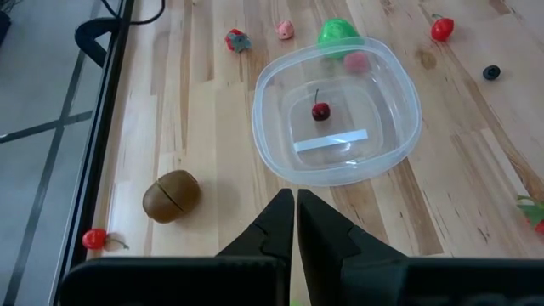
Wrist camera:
Which way would a fan aimed from the cherry near (320, 110) at the kiwi push the air, right or left as seen by the camera?
Answer: left
Reading the objects left to right like words in a sentence, does the cherry near (320, 110) come after or before the kiwi?
Answer: after
